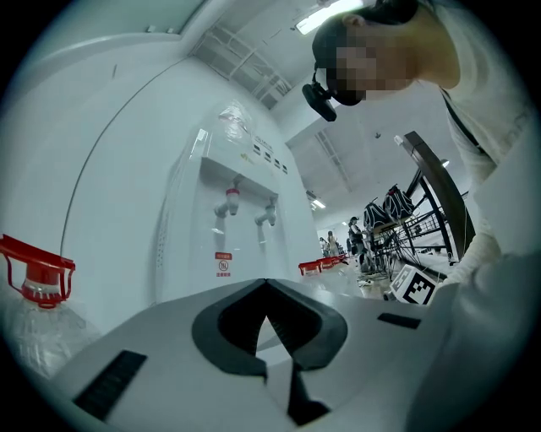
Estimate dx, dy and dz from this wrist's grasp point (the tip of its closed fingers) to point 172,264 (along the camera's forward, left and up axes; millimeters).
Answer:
(22, 131, -8)

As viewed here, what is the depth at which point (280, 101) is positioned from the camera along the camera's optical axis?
2.070 m

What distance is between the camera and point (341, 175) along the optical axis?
4481 mm

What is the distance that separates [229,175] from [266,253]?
21.2cm

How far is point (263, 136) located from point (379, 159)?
16.382ft

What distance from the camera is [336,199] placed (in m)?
6.083

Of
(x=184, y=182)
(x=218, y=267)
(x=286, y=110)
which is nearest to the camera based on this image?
(x=184, y=182)

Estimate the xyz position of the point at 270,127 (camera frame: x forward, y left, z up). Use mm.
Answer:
(1630, -20, 1289)

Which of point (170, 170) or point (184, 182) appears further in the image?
point (170, 170)

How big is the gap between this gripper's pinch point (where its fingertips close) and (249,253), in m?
0.173

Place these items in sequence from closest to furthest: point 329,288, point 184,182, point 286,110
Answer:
point 184,182 < point 329,288 < point 286,110

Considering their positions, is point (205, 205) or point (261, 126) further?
point (261, 126)

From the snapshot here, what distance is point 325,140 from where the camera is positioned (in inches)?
117.86

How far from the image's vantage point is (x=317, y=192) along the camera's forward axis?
5.355 meters

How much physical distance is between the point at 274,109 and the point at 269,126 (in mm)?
1068

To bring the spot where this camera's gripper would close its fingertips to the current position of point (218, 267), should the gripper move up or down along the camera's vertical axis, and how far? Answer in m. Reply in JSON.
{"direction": "down", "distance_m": 0.037}

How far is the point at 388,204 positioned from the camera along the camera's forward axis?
1.378 m

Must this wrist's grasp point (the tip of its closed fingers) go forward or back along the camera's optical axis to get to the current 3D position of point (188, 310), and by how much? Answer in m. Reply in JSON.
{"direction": "back", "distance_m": 0.057}

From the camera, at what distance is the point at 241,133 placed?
44.7cm

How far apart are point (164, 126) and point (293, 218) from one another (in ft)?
3.475

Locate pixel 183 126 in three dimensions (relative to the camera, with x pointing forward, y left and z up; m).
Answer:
(0.533, 0.470, 0.497)

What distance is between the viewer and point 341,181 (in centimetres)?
482.2

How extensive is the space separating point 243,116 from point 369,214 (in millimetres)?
2104

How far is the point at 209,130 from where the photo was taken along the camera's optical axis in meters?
0.390

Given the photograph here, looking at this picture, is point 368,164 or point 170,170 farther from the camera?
point 368,164

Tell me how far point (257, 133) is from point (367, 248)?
10.661 ft

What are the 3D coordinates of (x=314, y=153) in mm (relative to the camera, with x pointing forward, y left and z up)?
(3402, -1302, 1834)
